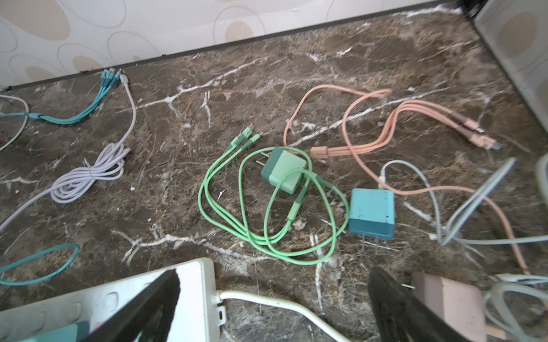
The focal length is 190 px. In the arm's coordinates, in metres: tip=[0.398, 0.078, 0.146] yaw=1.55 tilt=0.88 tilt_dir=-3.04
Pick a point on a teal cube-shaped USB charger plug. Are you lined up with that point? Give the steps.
Teal cube-shaped USB charger plug: at (372, 202)
Where the gripper would land if lowered vertically: (290, 265)
Offset right in the image ≈ 0.090 m
Offset up in the image ≈ 0.056 m
Image right, in the arm's axes = (cos(yaw), sin(yaw)) = (cos(1.55), sin(1.55)) = (0.021, 1.000)
Image up, in the arm's axes = (-sin(yaw), cos(yaw)) = (-1.000, 0.021)
Move = offset right × image right + offset up × image up = 0.090 × (0.021, 1.000) + 0.056 × (-1.000, 0.021) = (-0.054, 0.091) m
Goal = tip + move = (0.398, 0.078) + (-0.054, 0.091) = (0.344, 0.169) m
Length of the move = √((-0.054)² + 0.091²) = 0.106 m
Lined up (within 0.02 m)? 0.106 ≥ 0.02, so no
